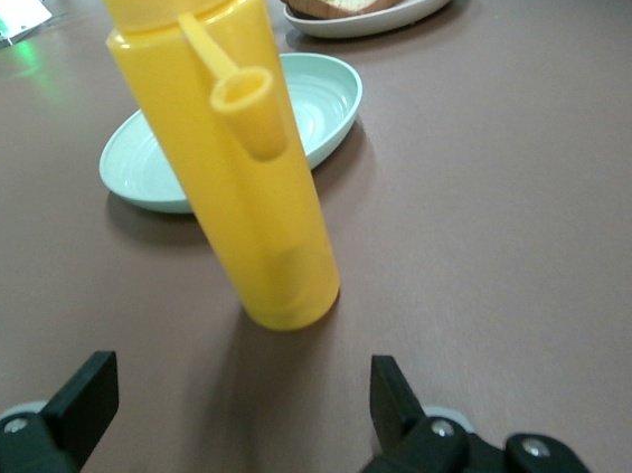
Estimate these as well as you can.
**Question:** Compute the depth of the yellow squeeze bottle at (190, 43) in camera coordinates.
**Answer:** The yellow squeeze bottle sits about 10.4 cm away.

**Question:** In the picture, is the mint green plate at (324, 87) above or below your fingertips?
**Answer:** In the picture, the mint green plate at (324, 87) is above the fingertips.

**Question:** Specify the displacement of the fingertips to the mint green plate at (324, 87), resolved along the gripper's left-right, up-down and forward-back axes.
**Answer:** The fingertips need to go 5.1 cm right, 13.2 cm up and 19.5 cm forward.

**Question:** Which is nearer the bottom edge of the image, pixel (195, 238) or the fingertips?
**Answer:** The fingertips are closer to the bottom edge than pixel (195, 238).

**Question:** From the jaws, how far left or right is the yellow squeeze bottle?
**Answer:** Something like 1.0 cm left.

